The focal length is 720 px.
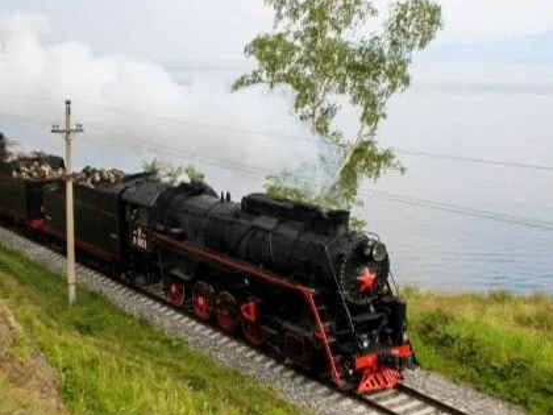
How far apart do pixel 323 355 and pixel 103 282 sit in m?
9.03

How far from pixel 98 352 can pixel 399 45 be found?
14851 millimetres

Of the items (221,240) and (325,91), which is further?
(325,91)

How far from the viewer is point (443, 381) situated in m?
15.9

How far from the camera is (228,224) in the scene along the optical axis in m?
17.3

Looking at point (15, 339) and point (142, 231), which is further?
point (142, 231)

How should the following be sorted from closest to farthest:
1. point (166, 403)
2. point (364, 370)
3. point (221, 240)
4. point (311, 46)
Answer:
point (166, 403)
point (364, 370)
point (221, 240)
point (311, 46)

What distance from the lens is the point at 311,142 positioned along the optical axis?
22.6m

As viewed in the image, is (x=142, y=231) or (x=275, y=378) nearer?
(x=275, y=378)

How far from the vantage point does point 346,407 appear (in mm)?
14053

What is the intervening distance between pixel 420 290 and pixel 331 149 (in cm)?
622

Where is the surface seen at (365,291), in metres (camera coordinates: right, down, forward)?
(1.84, 1.76, 15.18)

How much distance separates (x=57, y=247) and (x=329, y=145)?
10120 millimetres

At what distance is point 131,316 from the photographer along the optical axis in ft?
60.3

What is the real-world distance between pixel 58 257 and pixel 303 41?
35.9 ft

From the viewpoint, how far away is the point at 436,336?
59.2ft

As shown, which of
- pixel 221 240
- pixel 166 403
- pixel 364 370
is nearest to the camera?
pixel 166 403

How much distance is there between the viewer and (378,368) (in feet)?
48.6

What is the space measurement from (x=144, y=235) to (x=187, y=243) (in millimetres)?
2151

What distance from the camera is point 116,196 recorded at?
836 inches

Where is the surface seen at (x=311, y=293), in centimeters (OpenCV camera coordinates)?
(70, 174, 1474)

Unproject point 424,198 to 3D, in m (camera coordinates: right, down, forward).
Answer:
(15.93, -1.00, 79.63)

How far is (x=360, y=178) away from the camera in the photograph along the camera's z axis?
84.9 feet
